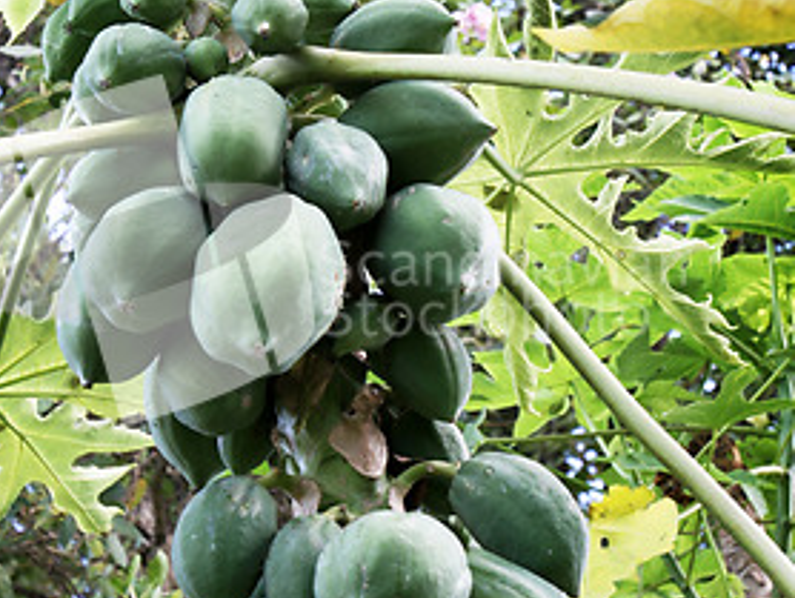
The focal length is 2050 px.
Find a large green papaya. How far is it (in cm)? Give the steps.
Pixel: (267, 284)
Opposite edges: (235, 364), (298, 198)
Size in the image = √((298 − 235)² + (364 − 198)²) = 178 px
Actual size ≈ 15.0 cm
Depth = focal length × actual size ÷ size in the image = 2050 × 15.0 ÷ 178 = 172.8 cm
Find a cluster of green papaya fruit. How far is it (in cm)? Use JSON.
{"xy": [293, 290], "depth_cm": 171.8}
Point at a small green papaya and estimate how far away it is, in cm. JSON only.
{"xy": [390, 587], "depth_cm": 165.0}
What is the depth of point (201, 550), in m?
1.833
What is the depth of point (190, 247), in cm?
181.9
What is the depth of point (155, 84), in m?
1.923
